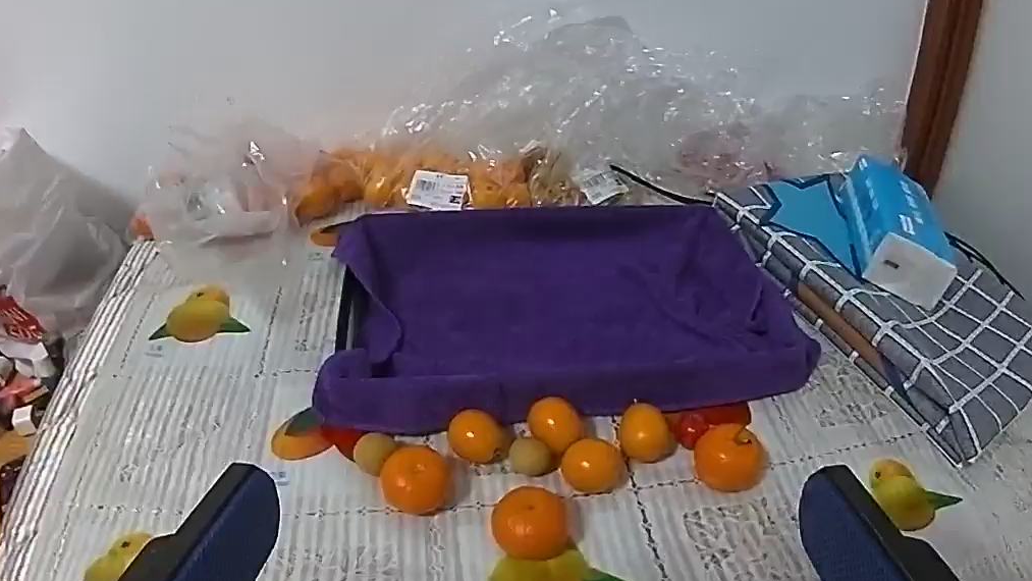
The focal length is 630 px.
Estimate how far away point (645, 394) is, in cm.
40.3
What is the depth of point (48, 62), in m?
0.523
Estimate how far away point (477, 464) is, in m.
0.373
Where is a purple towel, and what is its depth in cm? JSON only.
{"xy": [486, 307], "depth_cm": 48.9}
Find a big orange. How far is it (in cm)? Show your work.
Pixel: (531, 519)
Edge pixels: (490, 522), (568, 522)
Size in pixels = 568 - 490 = 78 px
Real size ≈ 4.2 cm
Depth = focal length × real size / size in pixels = 630 × 4.2 / 78 = 33.9 cm
